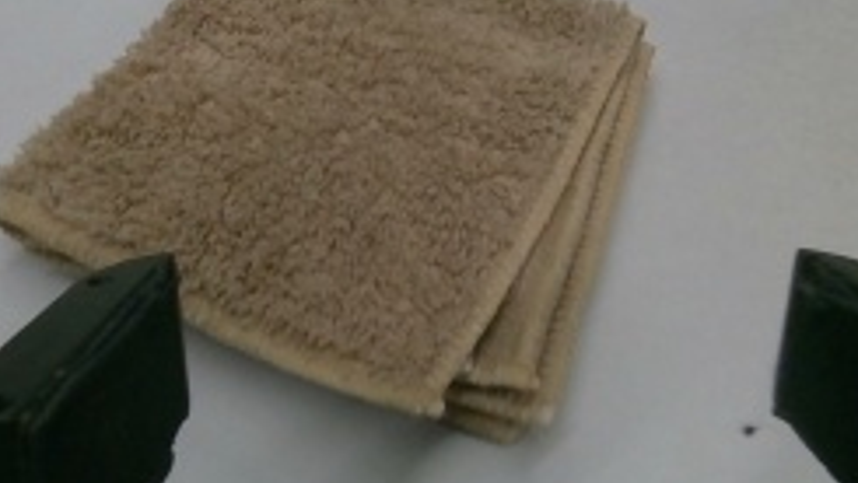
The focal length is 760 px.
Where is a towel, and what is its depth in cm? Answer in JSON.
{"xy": [341, 145], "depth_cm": 18.4}
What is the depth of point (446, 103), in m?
0.193
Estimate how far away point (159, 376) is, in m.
0.092
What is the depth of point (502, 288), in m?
0.162
